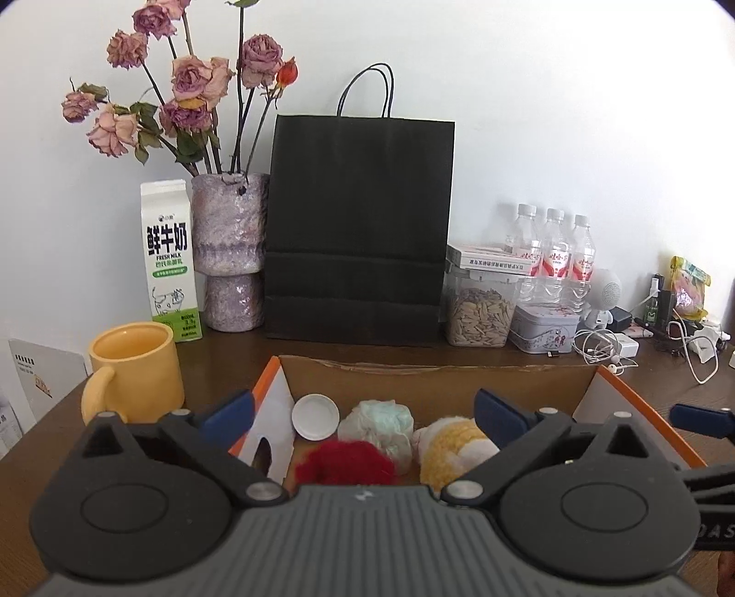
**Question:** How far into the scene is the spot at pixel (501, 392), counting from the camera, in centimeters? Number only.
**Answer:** 30.2

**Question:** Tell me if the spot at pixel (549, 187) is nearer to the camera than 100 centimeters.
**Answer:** yes

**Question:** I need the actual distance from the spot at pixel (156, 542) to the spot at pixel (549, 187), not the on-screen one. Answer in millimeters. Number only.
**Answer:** 679

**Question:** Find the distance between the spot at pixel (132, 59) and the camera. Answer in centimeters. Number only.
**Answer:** 30.4

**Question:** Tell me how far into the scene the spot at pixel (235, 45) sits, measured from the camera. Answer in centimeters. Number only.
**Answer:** 45.4

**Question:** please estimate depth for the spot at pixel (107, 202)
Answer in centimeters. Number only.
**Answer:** 53.3

